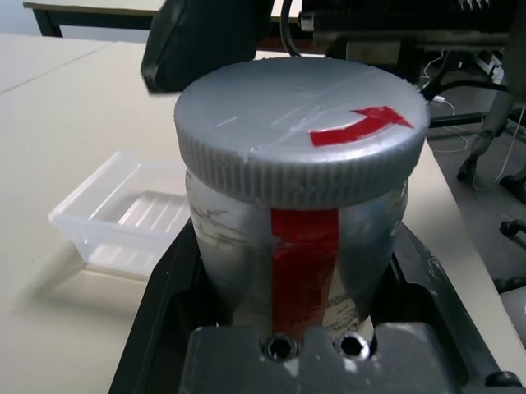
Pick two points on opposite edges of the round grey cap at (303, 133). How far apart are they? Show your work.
True span ≈ 4.7 cm
Edges: (177, 133), (424, 133)
Apparent span = 424 - 177 = 247 px
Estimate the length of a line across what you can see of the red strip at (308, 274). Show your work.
True span ≈ 1.3 cm
Edges: (272, 274), (332, 274)
Apparent span = 332 - 272 = 60 px
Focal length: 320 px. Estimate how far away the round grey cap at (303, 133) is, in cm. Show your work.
Distance = focal length * true span / apparent span = 320 * 4.7 / 247 = 6.1 cm
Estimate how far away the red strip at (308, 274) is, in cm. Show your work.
Distance = focal length * true span / apparent span = 320 * 1.3 / 60 = 6.9 cm
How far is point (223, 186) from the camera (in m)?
0.062
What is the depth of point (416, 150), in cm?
6.1
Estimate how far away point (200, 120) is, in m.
0.063
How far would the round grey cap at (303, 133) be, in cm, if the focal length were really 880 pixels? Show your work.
Distance = focal length * true span / apparent span = 880 * 4.7 / 247 = 16.7 cm
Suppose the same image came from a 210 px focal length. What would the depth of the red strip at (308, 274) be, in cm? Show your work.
Distance = focal length * true span / apparent span = 210 * 1.3 / 60 = 4.5 cm
